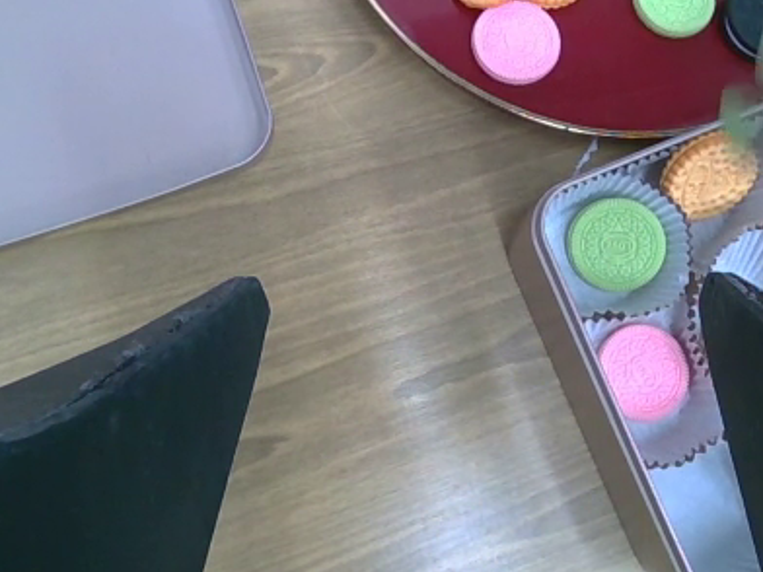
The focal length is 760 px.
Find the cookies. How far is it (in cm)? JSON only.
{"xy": [516, 41], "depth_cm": 37.4}
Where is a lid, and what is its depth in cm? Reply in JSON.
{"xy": [37, 45], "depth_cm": 34.5}
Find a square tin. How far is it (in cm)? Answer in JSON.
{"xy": [536, 263], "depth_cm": 31.8}
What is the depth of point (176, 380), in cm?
10.8
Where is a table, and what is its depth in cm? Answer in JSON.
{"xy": [349, 376], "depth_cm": 33.5}
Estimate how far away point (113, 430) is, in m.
0.091
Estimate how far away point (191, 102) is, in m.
0.351
